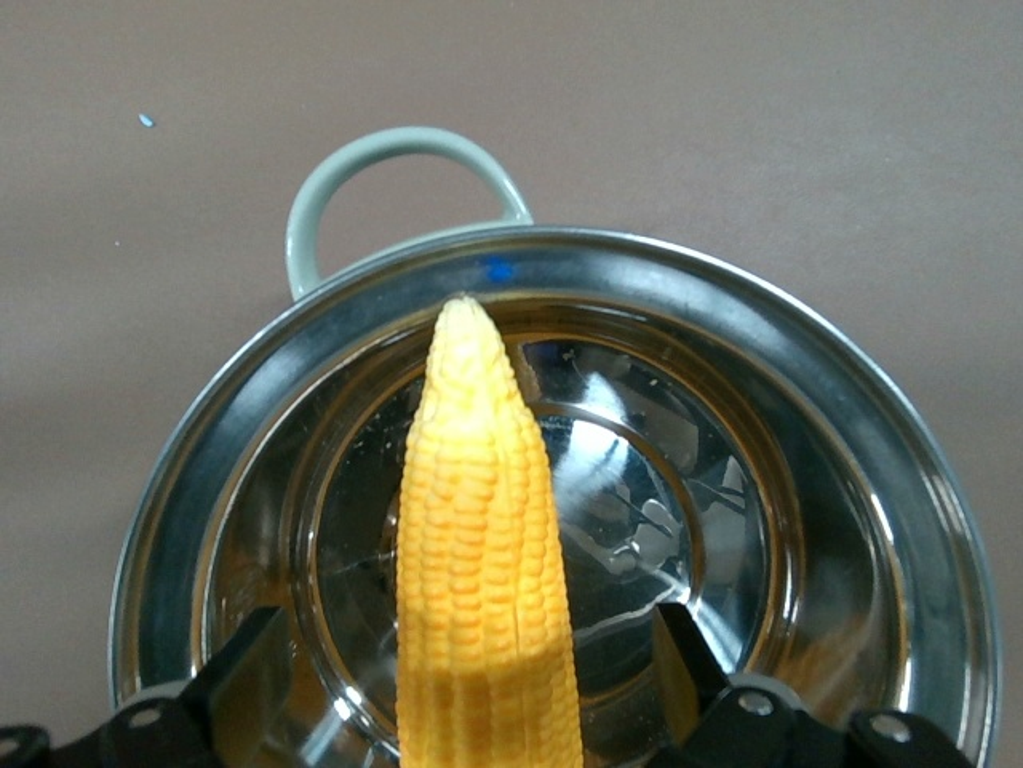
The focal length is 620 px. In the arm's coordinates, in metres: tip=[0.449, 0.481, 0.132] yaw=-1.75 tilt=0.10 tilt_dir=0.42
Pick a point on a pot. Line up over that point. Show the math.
Pot: at (752, 479)
Spot straight below the gripper: (474, 611)
Offset right in the picture ≈ 0.108 m
Offset up in the picture ≈ 0.015 m
Picture right, in the arm's axes = (cos(yaw), sin(yaw)) = (cos(-1.75), sin(-1.75)) = (-0.178, -0.984)
Picture up, in the arm's axes = (-sin(yaw), cos(yaw)) = (0.984, -0.178)
Move = offset right × picture right + offset up × picture up = 0.108 × (-0.178, -0.984) + 0.015 × (0.984, -0.178) = (-0.004, -0.109) m
New position = tip + move = (0.449, 0.481) + (-0.004, -0.109) = (0.445, 0.372) m
Distance to move = √((-0.004)² + (-0.109)²) = 0.109 m
Lined up before the move (within 0.02 m)? 0.109 ≥ 0.02, so no
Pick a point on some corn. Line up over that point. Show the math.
Corn: at (488, 696)
Spot straight below the gripper: (474, 611)
Offset right in the picture ≈ 0.004 m
Offset up in the picture ≈ -0.016 m
Picture right, in the arm's axes = (cos(yaw), sin(yaw)) = (cos(-1.75), sin(-1.75)) = (-0.178, -0.984)
Picture up, in the arm's axes = (-sin(yaw), cos(yaw)) = (0.984, -0.178)
Move = offset right × picture right + offset up × picture up = 0.004 × (-0.178, -0.984) + (-0.016) × (0.984, -0.178) = (-0.016, -0.001) m
New position = tip + move = (0.449, 0.481) + (-0.016, -0.001) = (0.433, 0.480) m
Distance to move = √((-0.016)² + (-0.001)²) = 0.016 m
Lined up before the move (within 0.02 m)? 0.016 < 0.02, so yes
